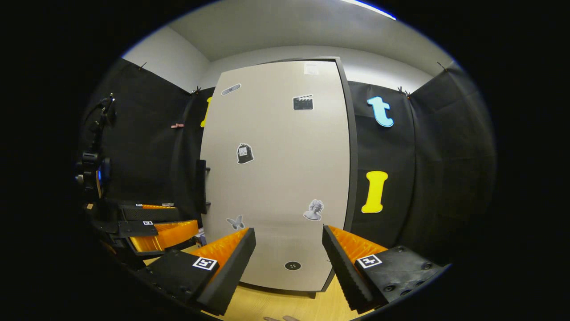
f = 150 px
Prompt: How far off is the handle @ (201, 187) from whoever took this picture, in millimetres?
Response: 303 millimetres

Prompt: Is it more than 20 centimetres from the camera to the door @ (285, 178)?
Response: yep

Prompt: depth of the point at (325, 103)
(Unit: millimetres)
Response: 291 millimetres

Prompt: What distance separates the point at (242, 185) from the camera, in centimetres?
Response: 31.0 centimetres

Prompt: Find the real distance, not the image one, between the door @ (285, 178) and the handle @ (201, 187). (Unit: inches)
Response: 8.1 inches

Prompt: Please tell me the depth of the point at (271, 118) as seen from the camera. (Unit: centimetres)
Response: 31.1 centimetres

